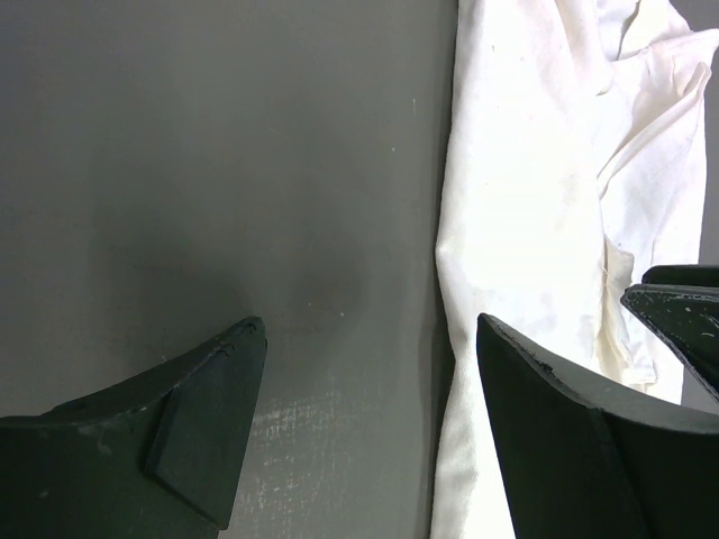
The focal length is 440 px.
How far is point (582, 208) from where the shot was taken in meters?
0.221

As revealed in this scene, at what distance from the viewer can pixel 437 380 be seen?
0.199 meters

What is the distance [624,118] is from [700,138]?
0.318 feet

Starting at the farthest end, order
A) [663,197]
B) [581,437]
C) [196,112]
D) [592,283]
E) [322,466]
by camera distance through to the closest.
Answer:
[663,197] → [592,283] → [322,466] → [196,112] → [581,437]

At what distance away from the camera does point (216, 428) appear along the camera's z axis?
0.339 ft

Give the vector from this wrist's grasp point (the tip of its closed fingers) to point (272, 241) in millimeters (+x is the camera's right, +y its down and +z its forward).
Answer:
(-34, -29, 6)

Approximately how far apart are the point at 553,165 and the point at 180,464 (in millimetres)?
201

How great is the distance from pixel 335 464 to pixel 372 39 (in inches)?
6.69

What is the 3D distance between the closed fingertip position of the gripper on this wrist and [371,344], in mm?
32

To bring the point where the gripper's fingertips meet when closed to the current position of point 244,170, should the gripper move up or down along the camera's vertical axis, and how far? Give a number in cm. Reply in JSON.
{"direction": "up", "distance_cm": 5.3}

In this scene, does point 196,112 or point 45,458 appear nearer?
point 45,458

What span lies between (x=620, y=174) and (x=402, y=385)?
7.40 inches

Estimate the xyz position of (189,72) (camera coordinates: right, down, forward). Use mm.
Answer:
(-56, -63, 139)

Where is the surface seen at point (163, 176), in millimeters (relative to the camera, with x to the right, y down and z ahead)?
(-63, -29, 135)

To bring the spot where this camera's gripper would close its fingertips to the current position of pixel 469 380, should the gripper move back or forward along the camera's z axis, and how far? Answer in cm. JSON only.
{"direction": "forward", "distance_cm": 3.8}

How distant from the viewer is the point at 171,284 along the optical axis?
137mm

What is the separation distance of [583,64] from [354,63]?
0.114 metres

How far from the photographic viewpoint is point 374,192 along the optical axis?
0.179 m

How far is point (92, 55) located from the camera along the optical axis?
12.4cm

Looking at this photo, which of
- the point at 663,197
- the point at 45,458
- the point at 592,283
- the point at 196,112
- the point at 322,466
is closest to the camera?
the point at 45,458

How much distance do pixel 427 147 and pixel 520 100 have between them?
0.051 meters

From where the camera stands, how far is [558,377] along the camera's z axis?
0.089 meters

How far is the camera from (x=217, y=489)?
0.341 feet

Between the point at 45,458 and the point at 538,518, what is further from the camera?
the point at 538,518

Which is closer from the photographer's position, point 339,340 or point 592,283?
point 339,340

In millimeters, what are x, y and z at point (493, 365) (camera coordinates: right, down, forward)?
(37, 27, 126)

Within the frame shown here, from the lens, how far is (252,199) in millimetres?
151
